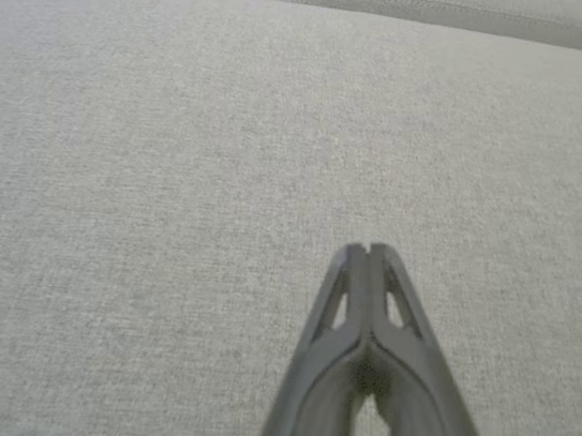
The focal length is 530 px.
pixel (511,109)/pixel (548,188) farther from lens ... pixel (511,109)
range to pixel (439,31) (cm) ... 42
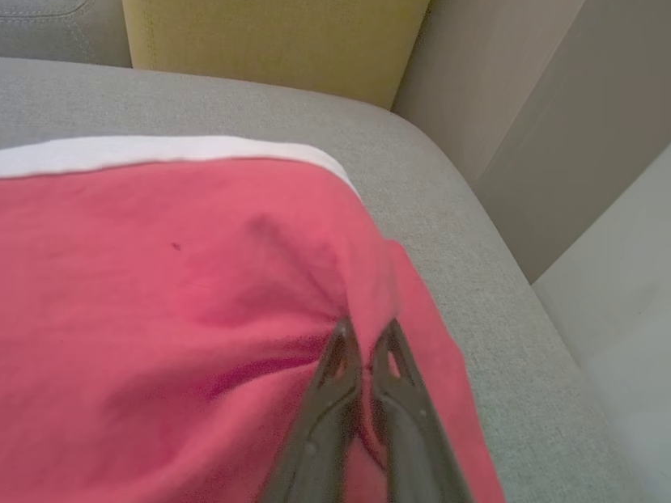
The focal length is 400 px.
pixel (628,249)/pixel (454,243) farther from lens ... pixel (628,249)
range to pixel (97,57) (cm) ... 47
